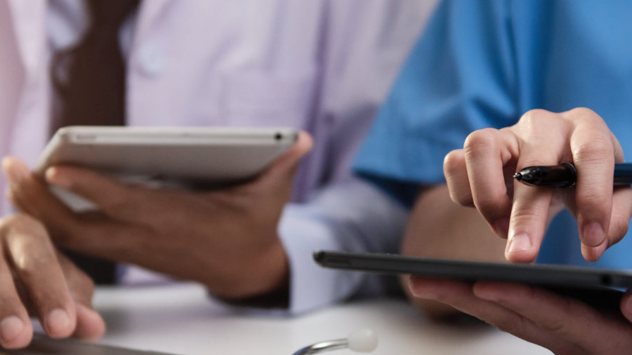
Prompt: Estimate the depth separation of point [278, 260] relative to the black pen at pixel [570, 176]. (Unit: centimetres) Roughly is fine. Number only.
Response: 41

Prompt: Would you say point [279, 270] is behind the silver tablet at pixel [167, 154], depth-wise, from the camera's view?
Response: yep

Prompt: Tell me how far into the scene point [207, 233] sits, measured from the camera. (Unit: centimetres) Roughly is fine. Number only.
Response: 95

Prompt: Point [582, 68] is how far from the camera, in centimetres? Roughly is fine. Number only.
Response: 93

Prompt: How much is the distance from the silver tablet at pixel [167, 154] to the black pen at pixel [570, 176], in centimetres? Roughly is fine. Number only.
Response: 32

